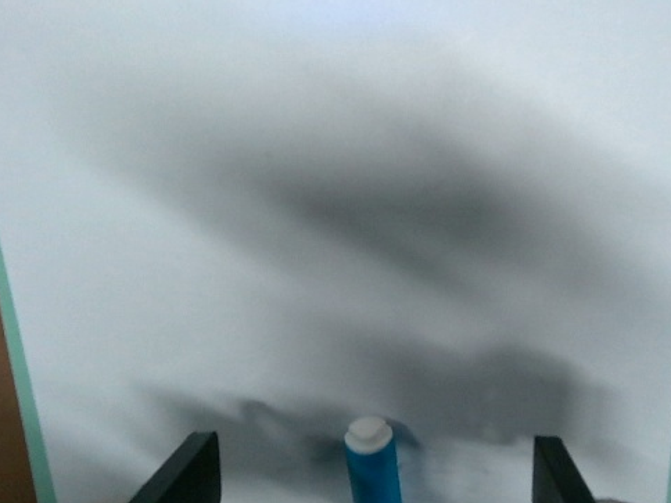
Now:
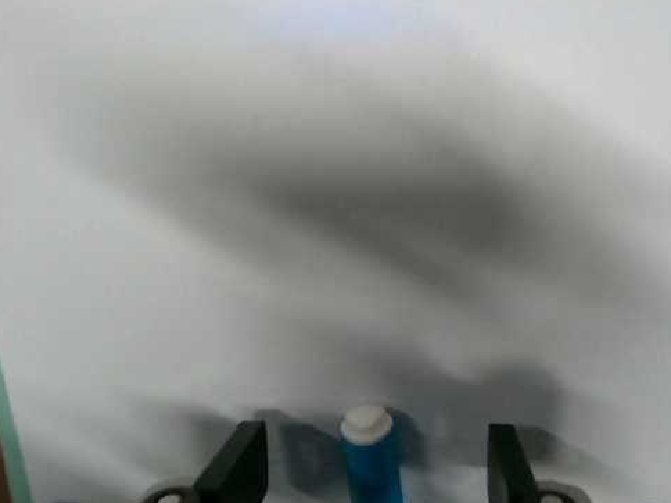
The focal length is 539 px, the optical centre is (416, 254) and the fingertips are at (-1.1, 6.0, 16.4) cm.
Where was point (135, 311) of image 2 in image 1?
[148, 305]
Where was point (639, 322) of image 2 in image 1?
[622, 313]
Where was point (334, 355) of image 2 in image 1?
[339, 348]
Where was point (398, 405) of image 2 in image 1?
[399, 396]
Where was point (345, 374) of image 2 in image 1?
[349, 364]
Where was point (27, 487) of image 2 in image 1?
[47, 468]
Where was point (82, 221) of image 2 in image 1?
[99, 219]
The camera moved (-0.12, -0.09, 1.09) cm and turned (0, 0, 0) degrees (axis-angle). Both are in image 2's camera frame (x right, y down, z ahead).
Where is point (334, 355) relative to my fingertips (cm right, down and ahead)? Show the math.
In image 1: (339, 348)
Lens distortion: small
With the camera's turn undone = (339, 348) rotated by (0, 0, 0) degrees = (339, 348)
Parallax in y = 348 − 355 = -7 px, too small to triangulate
Depth by eye ≈ 15.8 cm
Right of the camera = (x − centre x) × depth / focal length = (334 − 416) × 15.8 / 539 = -2.4 cm
Down from the camera = (y − centre y) × depth / focal length = (355 − 254) × 15.8 / 539 = 3.0 cm
From the fingertips = (right, down, depth) − fingertips = (-2.4, 3.0, 15.8) − (-1.1, 6.0, 16.4) = (-1.3, -3.0, -0.6) cm
Is that point where the fingertips would close? no
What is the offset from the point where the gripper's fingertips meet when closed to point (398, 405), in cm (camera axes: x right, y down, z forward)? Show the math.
In image 1: (399, 396)
Lens distortion: small
With the camera's turn undone = (399, 396) rotated by (0, 0, 0) degrees = (399, 396)
Parallax in y = 396 − 405 = -9 px, too small to triangulate
Depth by eye ≈ 16.1 cm
Right of the camera = (x − centre x) × depth / focal length = (398 − 416) × 16.1 / 539 = -0.5 cm
Down from the camera = (y − centre y) × depth / focal length = (405 − 254) × 16.1 / 539 = 4.5 cm
From the fingertips = (right, down, depth) − fingertips = (-0.5, 4.5, 16.1) − (-1.1, 6.0, 16.4) = (0.6, -1.5, -0.3) cm
Is that point where the fingertips would close? maybe
